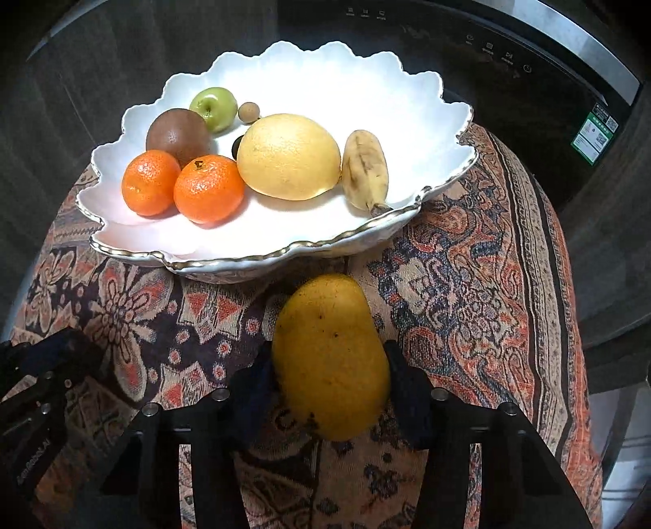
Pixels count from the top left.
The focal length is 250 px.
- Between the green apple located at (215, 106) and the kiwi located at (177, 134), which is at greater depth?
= green apple
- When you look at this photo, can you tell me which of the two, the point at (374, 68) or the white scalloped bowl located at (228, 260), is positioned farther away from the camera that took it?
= point at (374, 68)
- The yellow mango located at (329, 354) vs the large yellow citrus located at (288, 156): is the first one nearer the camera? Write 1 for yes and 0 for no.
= 1
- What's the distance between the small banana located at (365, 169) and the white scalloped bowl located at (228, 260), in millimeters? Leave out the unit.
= 84
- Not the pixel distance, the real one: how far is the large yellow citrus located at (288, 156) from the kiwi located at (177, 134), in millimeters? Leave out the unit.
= 103
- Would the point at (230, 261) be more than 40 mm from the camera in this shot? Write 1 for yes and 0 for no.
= 1
